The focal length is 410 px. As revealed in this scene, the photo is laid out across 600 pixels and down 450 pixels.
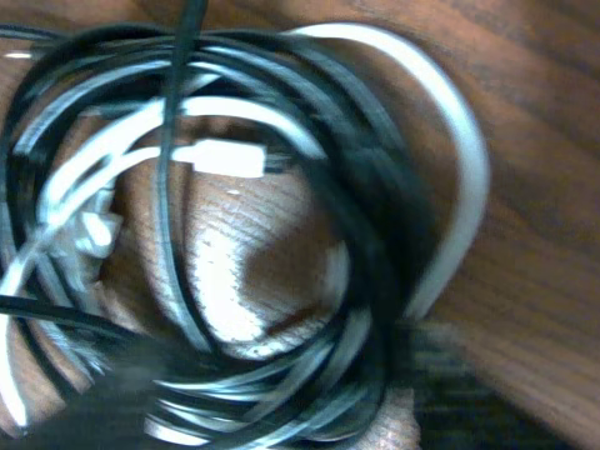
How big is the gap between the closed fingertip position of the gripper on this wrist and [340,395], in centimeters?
2.4

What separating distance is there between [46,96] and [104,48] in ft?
0.078

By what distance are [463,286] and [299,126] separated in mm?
61

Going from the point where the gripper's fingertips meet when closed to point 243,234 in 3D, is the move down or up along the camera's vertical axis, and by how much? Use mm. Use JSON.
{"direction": "up", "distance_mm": 32}

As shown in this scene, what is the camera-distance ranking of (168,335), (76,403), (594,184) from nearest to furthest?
1. (76,403)
2. (594,184)
3. (168,335)

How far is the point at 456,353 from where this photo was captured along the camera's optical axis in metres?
0.113

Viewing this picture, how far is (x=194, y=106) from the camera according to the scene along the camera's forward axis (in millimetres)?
107

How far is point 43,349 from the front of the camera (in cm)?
13.2

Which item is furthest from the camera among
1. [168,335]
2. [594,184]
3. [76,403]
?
[168,335]

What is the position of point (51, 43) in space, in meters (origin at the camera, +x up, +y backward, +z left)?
(0.059, -0.124, 0.080)

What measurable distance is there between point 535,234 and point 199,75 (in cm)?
9.6

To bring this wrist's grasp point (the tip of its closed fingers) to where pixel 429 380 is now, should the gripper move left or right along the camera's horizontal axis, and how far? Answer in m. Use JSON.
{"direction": "right", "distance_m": 0.030}

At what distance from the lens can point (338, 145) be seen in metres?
0.104

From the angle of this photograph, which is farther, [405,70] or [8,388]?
[8,388]

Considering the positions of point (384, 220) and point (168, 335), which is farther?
point (168, 335)

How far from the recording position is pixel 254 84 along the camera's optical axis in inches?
4.05

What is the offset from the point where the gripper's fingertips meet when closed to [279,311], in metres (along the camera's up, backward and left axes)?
(0.009, -0.026, -0.001)

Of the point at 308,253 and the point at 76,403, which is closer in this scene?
the point at 76,403

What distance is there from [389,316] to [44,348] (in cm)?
11.5

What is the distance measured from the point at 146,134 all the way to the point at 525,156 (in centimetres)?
10.2

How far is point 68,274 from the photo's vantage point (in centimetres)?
12.1

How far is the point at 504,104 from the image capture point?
105 mm

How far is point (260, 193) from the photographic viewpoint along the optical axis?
11.8 centimetres

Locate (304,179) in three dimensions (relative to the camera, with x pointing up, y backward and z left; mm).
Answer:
(13, -115, -1)

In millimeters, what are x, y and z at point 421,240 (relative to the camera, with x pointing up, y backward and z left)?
(-4, -108, -31)

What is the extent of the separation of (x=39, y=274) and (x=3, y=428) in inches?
2.90

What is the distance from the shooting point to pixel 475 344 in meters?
0.112
